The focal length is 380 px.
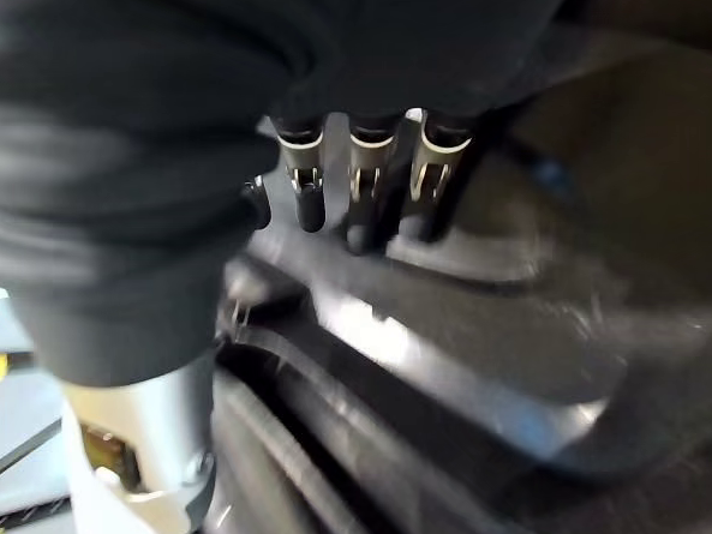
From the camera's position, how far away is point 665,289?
0.428ft

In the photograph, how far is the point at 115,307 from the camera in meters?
0.062

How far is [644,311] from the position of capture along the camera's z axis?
0.133 m

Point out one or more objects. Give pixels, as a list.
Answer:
- dark shell (516,334)

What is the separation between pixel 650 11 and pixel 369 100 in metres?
0.109

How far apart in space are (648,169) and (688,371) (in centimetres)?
6.8

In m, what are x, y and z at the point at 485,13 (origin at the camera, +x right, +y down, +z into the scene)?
(0.022, -0.043, 0.067)

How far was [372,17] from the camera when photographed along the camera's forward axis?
0.063 metres

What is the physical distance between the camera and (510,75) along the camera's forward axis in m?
0.086

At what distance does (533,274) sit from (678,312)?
0.045 meters

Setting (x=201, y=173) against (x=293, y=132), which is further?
(x=293, y=132)

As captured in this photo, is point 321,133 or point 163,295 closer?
point 163,295

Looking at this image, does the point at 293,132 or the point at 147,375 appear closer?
the point at 147,375

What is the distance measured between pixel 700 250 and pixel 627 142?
4.3 cm

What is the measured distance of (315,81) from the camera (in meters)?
0.074

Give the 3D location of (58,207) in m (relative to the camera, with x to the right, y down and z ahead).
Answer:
(-0.041, -0.008, 0.051)

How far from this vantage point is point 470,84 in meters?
0.086

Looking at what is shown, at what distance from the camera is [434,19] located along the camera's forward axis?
6.6 centimetres
